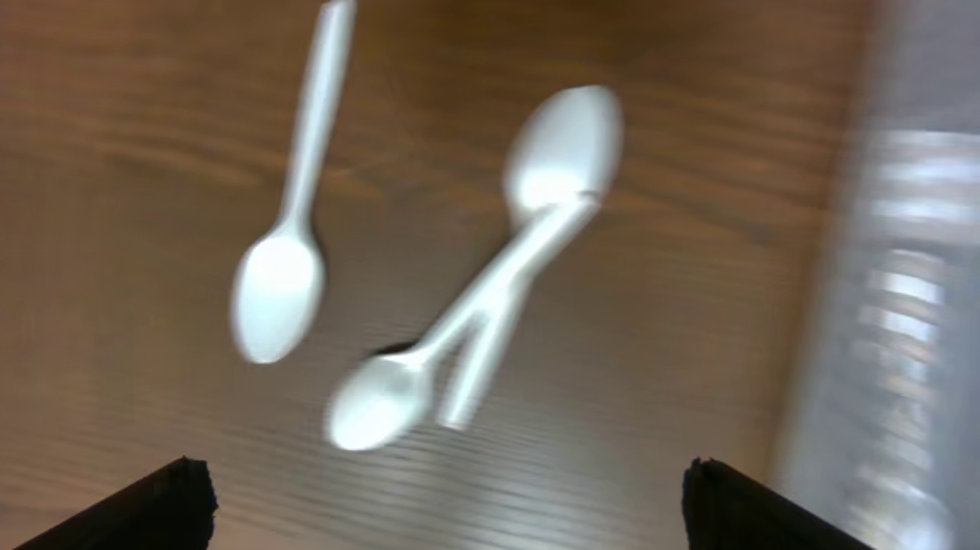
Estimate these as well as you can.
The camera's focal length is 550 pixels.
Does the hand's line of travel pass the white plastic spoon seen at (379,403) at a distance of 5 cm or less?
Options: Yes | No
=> No
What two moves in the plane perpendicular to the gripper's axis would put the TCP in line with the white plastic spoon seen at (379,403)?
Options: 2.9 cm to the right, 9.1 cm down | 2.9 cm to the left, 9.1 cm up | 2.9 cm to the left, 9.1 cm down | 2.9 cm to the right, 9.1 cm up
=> 2.9 cm to the left, 9.1 cm down
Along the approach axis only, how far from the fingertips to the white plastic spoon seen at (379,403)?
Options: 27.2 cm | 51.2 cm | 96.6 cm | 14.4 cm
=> 14.4 cm
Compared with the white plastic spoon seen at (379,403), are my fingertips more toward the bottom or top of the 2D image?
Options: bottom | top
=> bottom
